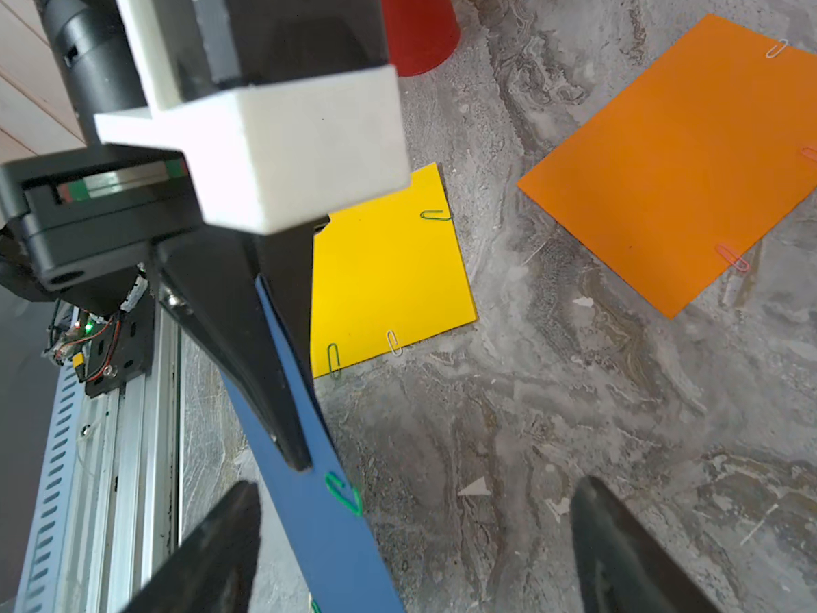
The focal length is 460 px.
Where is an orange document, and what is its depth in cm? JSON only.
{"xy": [740, 120], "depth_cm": 33.5}
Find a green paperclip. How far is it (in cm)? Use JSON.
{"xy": [338, 485], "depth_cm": 14.4}
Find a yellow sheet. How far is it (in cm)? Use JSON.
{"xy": [388, 262], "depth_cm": 39.2}
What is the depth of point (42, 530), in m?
0.393
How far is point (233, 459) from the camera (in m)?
0.357
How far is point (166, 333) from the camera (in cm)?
44.9
